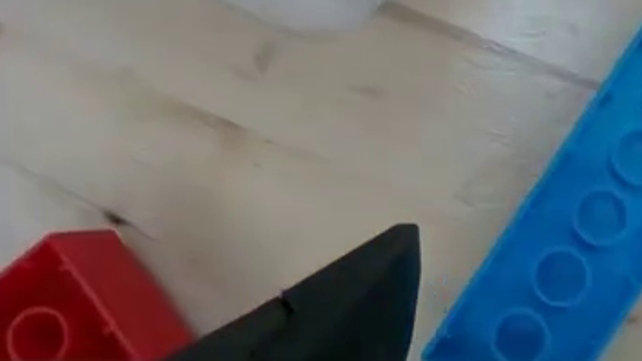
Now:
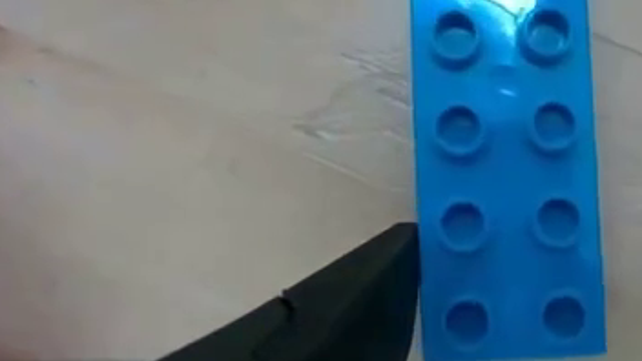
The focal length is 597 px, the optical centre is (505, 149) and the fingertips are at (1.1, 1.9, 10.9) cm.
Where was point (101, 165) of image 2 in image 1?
[311, 225]
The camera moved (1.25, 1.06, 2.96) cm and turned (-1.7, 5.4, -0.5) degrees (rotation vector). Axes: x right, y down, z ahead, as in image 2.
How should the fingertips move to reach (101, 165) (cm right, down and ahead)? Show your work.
In image 1: (311, 225)
Lens distortion: small
Corrected for the turn = (311, 225) rotated by (1.7, -5.4, 0.5) degrees = (247, 207)
Parallax in x = 247 - 101 = 146 px
Pixels from centre = 247 - 505 = -258 px
Depth = (focal length * move right - pixels from centre * move ahead) / parallax = (597 * 1.25 - (-258) * 2.96) / 146 = (746.25 - (-763.68)) / 146 = 1509.93 / 146 = 10.3 cm
Right of the camera = (x - centre x) * depth / focal length = (101 - 505) * 10.3 / 597 = -7.0 cm
Down from the camera = (y - centre y) * depth / focal length = (165 - 149) * 10.3 / 597 = 0.3 cm
From the fingertips = (right, down, depth) - fingertips = (-7.0, 0.3, 10.3) - (1.1, 1.9, 10.9) = (-8.1, -1.6, -0.6) cm
Between the fingers? no
